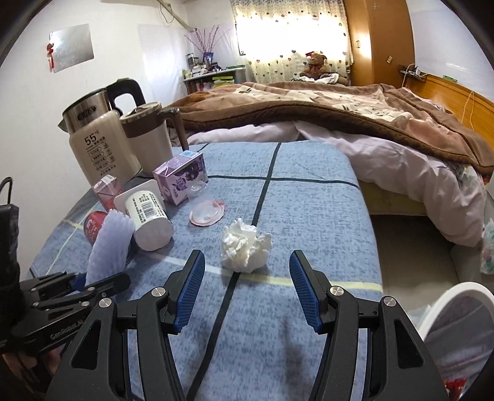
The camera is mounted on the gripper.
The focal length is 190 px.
Query: Is the left half of the image free of the white yogurt cup?
Result: no
Query: Would a gripper moving from the crumpled tissue to the white yogurt cup need to go leftward in the frame?
Result: yes
